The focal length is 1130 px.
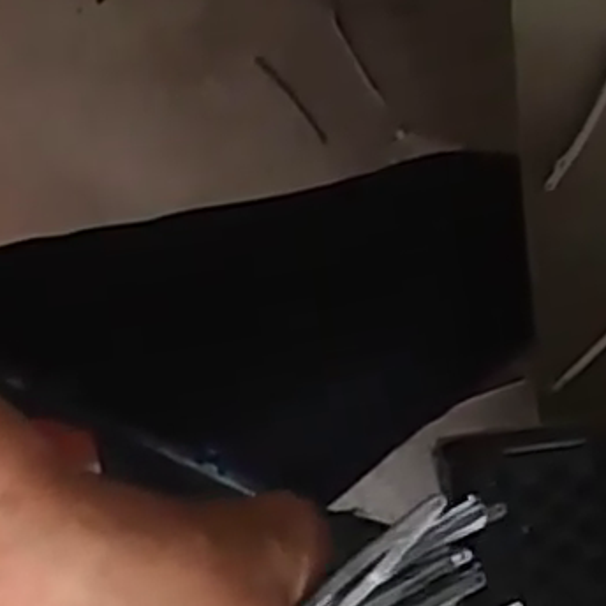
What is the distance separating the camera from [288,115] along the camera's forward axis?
1.048 m

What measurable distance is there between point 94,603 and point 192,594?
2.3 centimetres

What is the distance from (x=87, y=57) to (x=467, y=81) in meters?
0.352

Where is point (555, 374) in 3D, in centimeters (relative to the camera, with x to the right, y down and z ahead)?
(10.1, 2.9, 45.0)

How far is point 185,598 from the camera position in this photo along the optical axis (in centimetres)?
27.8

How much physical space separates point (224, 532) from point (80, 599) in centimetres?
4.1

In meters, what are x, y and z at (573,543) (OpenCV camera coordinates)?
(0.084, 0.075, 0.353)

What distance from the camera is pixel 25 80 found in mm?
1040

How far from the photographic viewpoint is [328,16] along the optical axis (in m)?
1.041

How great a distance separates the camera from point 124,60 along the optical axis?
1.044 m

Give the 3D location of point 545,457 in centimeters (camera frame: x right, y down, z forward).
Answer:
(7.7, 4.9, 35.9)

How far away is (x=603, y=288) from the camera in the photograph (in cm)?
45.4

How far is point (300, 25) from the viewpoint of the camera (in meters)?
1.039

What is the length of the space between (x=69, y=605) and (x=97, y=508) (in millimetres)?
23

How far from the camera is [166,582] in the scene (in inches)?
10.93

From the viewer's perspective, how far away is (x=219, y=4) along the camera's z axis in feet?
3.417
